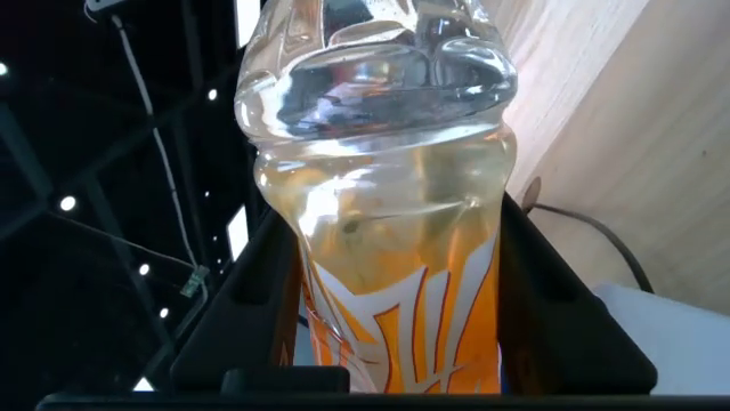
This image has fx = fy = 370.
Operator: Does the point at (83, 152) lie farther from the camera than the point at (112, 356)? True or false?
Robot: False
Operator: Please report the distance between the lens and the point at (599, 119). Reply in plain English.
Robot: 0.34 m.
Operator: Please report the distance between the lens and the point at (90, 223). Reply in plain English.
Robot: I'd estimate 2.98 m.
